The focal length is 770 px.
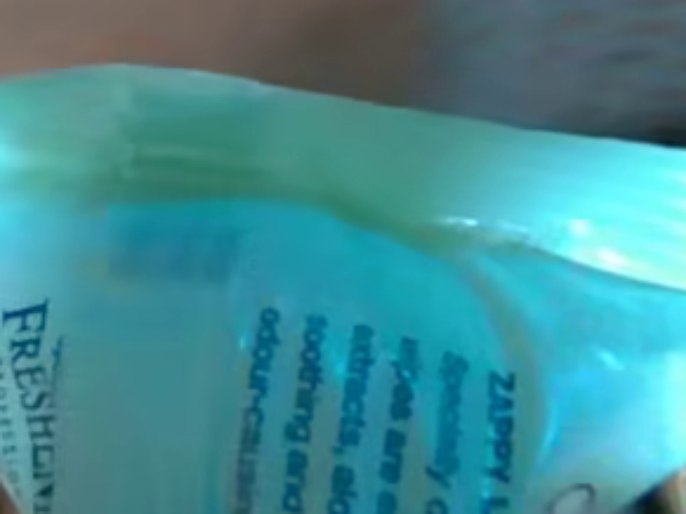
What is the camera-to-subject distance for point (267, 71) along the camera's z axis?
0.489 m

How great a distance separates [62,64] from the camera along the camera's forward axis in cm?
47.2

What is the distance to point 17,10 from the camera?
48.1 centimetres

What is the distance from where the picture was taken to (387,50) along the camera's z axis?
505mm

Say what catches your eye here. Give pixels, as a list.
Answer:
- teal packet [328,357]
